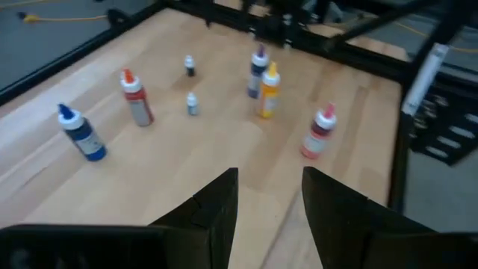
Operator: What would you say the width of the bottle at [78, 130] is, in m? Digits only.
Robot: 0.032
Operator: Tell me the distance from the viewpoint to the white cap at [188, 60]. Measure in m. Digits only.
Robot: 0.531
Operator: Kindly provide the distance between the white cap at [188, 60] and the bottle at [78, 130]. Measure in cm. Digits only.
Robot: 27.0
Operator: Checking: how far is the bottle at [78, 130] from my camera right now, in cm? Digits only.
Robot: 34.7
